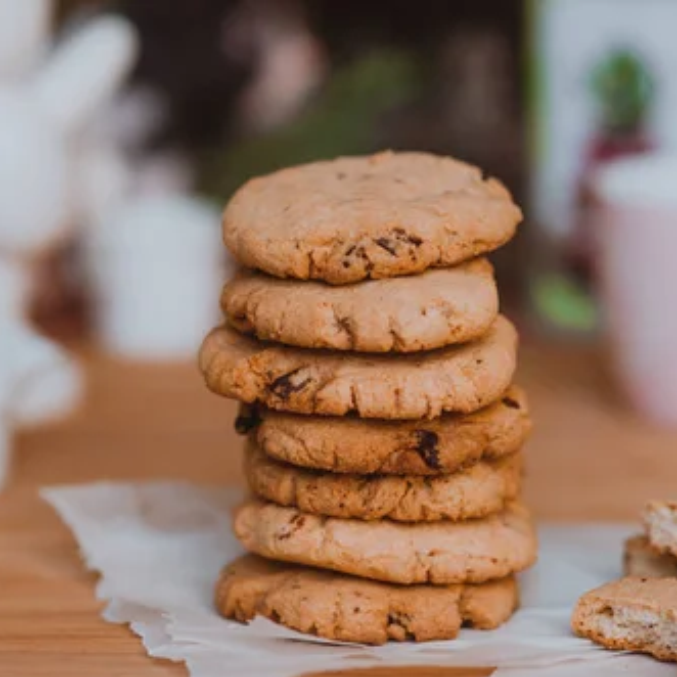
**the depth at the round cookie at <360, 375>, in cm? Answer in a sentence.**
The camera is 62.5 centimeters from the round cookie at <360, 375>.

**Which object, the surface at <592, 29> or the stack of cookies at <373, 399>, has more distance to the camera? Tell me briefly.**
The surface at <592, 29>.

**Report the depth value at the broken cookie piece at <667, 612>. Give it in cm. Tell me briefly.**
63.2 centimeters.

